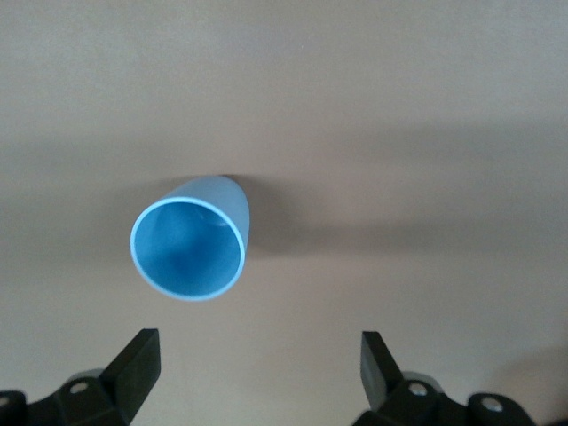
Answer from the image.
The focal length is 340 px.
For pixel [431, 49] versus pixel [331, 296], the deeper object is pixel [331, 296].
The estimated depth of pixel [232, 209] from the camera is 24.5cm.
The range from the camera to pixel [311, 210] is 33.2cm.
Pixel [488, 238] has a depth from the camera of 33.8cm.
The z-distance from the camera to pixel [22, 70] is 29.1cm.
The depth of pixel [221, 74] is 28.9cm.
